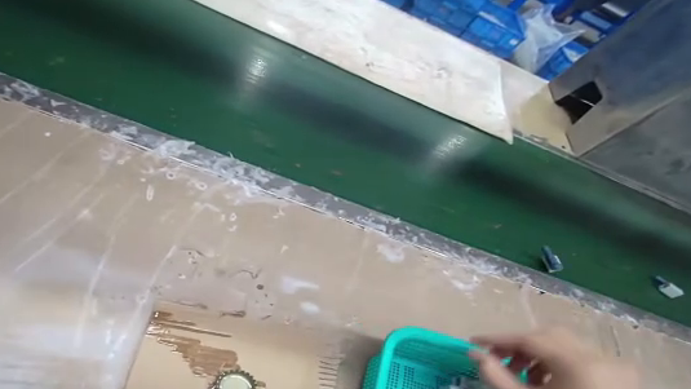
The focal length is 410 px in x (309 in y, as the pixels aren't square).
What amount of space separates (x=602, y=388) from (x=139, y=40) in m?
0.638

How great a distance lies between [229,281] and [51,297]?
142 millimetres

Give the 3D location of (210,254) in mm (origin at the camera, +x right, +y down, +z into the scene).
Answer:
(-120, 68, 350)

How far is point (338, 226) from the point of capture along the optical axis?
45.9 cm

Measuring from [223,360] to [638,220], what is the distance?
0.882m

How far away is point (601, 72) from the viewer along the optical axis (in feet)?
3.463

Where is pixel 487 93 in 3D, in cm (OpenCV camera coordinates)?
(25.3, -23.2, 96.0)

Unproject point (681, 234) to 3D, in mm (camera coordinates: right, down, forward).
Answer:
(645, 126, 960)

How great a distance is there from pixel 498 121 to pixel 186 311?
0.741 m

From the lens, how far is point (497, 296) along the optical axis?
500 mm

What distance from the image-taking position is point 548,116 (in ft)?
3.522

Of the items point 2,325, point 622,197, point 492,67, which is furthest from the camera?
point 492,67

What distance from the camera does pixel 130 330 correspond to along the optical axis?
263 mm

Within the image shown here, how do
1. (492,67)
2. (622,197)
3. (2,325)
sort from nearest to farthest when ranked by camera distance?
(2,325)
(622,197)
(492,67)

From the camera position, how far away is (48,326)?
238mm

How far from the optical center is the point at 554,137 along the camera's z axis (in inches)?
38.41

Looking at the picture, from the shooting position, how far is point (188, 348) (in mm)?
268

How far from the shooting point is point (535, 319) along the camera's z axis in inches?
19.49

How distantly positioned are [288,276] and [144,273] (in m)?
0.132

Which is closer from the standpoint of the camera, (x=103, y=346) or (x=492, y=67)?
(x=103, y=346)

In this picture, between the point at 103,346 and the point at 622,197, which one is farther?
the point at 622,197

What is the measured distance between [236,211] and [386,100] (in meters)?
0.410
